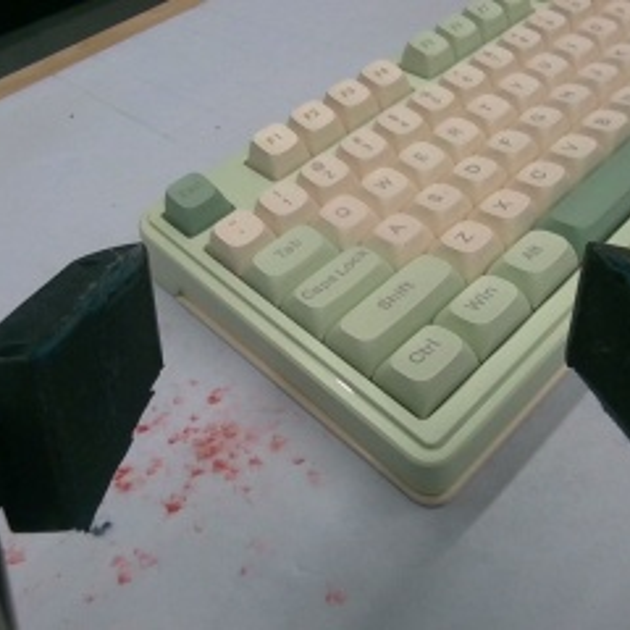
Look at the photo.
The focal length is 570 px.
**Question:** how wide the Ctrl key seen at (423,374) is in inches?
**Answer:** 0.9

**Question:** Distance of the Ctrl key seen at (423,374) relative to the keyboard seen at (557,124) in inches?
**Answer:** 4.6

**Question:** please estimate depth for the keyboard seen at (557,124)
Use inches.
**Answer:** 7.9

